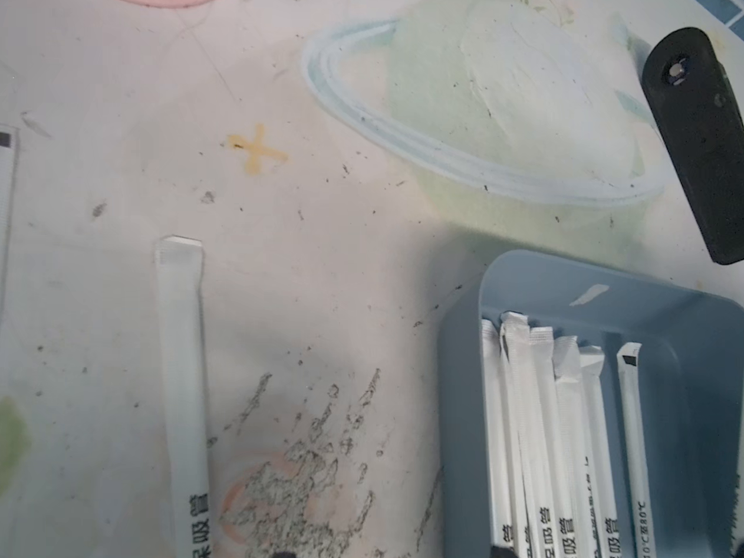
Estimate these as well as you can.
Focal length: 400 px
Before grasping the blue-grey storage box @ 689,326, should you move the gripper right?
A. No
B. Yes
B.
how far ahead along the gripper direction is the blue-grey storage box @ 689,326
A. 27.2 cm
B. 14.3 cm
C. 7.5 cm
B.
